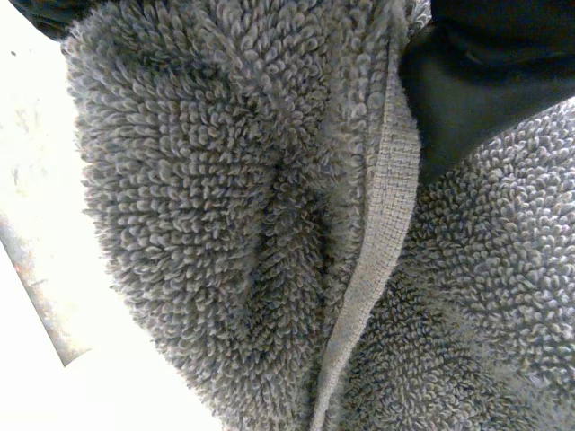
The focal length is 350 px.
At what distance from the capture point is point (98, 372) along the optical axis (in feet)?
1.599

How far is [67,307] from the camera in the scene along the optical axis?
572 millimetres

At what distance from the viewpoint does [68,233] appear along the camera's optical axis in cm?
56.0

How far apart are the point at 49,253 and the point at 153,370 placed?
0.280 m

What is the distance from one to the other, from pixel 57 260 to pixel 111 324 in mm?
135

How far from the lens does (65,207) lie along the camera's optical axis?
0.555m

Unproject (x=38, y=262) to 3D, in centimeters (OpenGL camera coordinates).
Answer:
(-39.8, -7.0, -55.6)

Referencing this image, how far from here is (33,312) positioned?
1.786 ft

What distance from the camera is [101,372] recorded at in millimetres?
483

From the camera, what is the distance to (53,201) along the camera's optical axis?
55.1 cm

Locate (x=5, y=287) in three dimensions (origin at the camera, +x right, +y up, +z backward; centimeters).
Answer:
(-40.9, -10.0, -50.5)

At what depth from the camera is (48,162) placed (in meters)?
0.543

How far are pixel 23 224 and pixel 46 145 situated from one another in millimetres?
127

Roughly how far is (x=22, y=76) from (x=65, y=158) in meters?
0.129

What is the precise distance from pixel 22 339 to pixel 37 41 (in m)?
0.436

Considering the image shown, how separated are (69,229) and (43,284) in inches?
3.85

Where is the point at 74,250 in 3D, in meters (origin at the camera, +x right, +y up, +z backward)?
(-0.346, -0.053, -0.565)

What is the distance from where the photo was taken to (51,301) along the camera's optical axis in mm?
566
